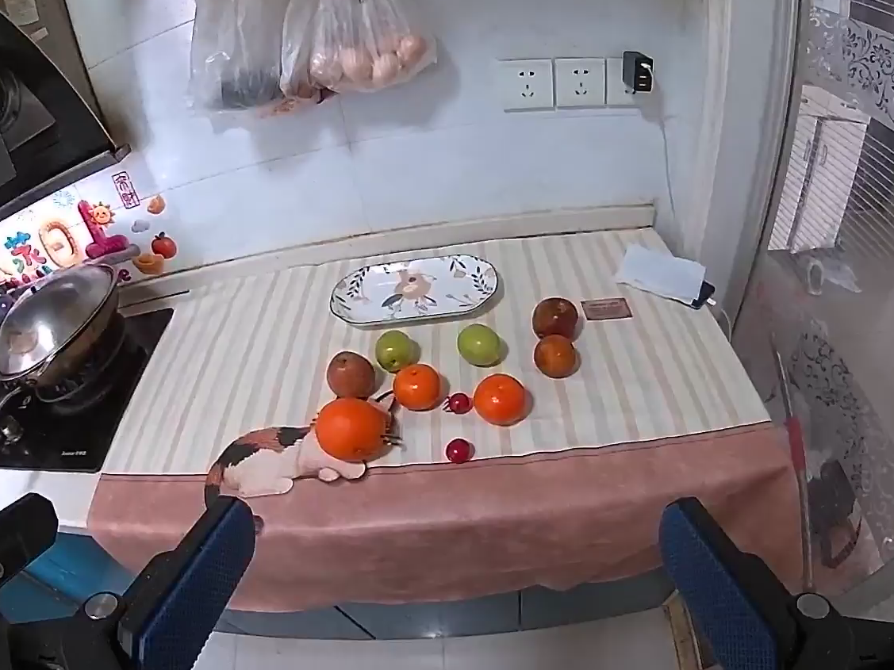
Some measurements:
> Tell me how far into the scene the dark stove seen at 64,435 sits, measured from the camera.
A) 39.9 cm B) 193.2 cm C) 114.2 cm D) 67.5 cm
D)
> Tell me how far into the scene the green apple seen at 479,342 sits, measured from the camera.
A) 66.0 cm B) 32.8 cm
A)
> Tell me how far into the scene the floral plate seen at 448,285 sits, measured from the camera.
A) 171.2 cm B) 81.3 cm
B)
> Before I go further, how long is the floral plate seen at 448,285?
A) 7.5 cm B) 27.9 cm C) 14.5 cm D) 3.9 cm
B)
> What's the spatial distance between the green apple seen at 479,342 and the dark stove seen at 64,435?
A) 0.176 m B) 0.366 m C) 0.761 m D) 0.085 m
C)
